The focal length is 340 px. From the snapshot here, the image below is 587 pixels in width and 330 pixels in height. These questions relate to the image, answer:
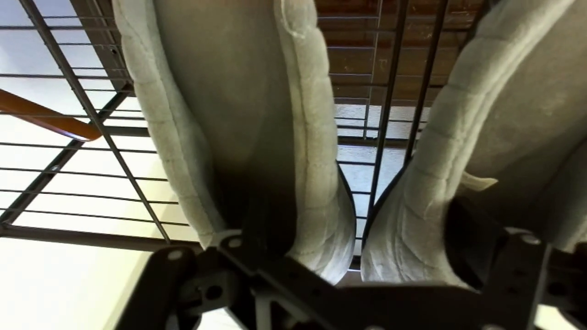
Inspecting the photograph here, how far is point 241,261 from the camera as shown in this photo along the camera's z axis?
105 mm

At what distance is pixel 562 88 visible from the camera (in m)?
0.138

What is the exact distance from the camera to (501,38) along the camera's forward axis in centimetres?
11.7

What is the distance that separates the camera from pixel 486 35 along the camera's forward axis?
121 millimetres

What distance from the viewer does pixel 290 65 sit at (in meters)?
0.132

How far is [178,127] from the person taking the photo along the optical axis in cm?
16.1

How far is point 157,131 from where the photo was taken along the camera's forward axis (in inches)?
6.28

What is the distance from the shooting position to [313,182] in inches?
6.11

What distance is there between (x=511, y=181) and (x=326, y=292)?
139 mm

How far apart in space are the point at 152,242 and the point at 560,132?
0.337m

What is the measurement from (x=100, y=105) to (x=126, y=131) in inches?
3.94

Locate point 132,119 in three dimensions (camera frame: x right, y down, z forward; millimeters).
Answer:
(-242, -70, 501)

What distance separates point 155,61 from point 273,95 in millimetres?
53

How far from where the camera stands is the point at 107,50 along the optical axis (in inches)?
21.21

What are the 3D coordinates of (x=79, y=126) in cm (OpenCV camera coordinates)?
(-26.5, -5.0, 41.4)

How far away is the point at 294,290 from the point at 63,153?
476 mm

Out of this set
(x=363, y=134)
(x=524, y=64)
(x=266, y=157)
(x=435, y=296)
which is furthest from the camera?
(x=363, y=134)

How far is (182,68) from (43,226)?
0.347 meters

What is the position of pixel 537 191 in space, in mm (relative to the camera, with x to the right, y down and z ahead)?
(128, 13, 177)

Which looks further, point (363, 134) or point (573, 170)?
point (363, 134)

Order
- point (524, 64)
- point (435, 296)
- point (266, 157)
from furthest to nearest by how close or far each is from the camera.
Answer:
1. point (266, 157)
2. point (524, 64)
3. point (435, 296)

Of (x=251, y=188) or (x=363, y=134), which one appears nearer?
(x=251, y=188)
